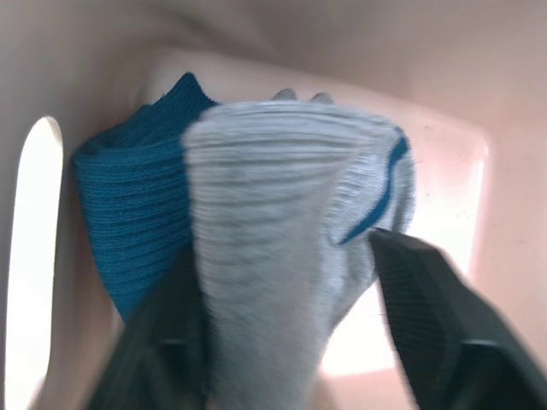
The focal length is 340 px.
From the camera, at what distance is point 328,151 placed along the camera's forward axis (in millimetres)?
75

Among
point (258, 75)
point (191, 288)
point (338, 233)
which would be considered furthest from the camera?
point (258, 75)

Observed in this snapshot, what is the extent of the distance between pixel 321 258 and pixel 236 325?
0.031 m

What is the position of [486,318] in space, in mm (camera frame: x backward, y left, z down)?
(-64, -42, 22)

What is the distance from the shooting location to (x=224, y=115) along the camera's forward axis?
65mm

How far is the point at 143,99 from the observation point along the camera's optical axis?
14.5 cm

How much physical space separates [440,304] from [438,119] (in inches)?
7.05

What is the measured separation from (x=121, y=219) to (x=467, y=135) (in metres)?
0.223

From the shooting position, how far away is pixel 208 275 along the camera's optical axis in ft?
0.211

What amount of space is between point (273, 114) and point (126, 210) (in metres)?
0.052

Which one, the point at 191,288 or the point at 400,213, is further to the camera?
the point at 400,213

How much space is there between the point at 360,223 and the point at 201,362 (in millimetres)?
62

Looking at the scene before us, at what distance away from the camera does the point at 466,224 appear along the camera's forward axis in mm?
239

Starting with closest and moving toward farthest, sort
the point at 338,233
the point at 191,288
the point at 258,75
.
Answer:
the point at 191,288, the point at 338,233, the point at 258,75

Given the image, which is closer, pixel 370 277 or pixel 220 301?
pixel 220 301

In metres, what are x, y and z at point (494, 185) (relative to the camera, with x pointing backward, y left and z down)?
(-0.238, -0.159, -0.013)

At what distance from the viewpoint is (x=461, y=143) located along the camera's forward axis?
224mm

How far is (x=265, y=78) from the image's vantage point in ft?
0.532

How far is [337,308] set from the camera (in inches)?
3.80

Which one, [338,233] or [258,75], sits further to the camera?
[258,75]

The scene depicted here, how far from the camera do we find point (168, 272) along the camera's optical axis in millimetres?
64

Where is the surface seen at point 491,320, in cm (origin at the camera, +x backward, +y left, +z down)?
(-6.4, -4.3, 2.3)

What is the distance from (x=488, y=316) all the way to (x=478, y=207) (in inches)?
8.09
